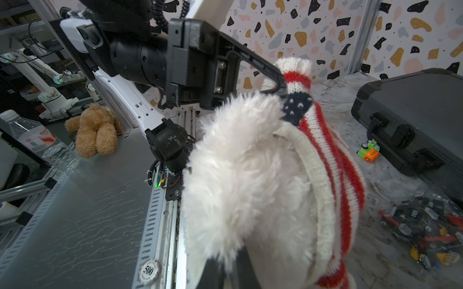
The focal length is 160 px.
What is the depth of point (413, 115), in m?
0.336
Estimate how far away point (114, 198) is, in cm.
46.3
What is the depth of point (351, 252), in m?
0.282
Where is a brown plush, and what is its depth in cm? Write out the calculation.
Location: (97, 124)
Edge pixels: (82, 112), (109, 154)
Size in the image = sqrt((109 - 82)**2 + (154 - 112)**2) = 50 px
True size ~ 18.4 cm
Distance from the camera = focal length * true size / size in the image = 160 * 18.4 / 50 = 58.9 cm
